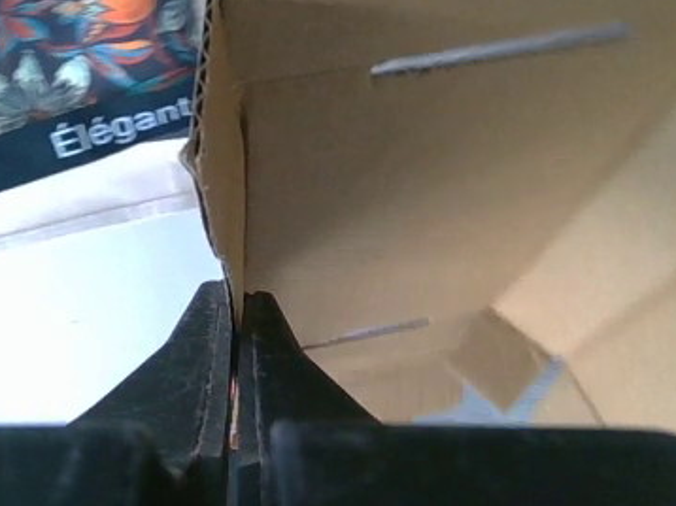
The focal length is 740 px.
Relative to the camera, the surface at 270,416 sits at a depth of 0.085 meters.
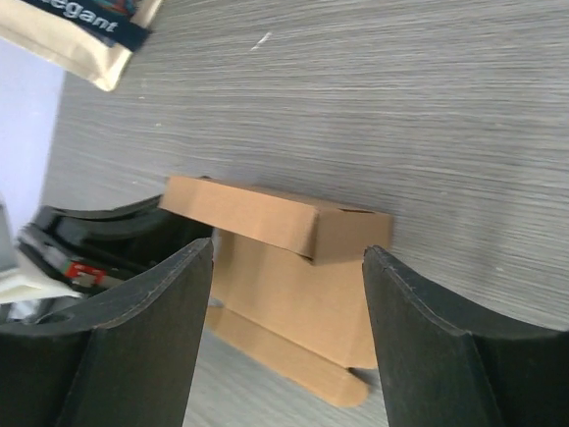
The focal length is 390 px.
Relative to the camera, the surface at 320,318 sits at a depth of 0.275 meters.
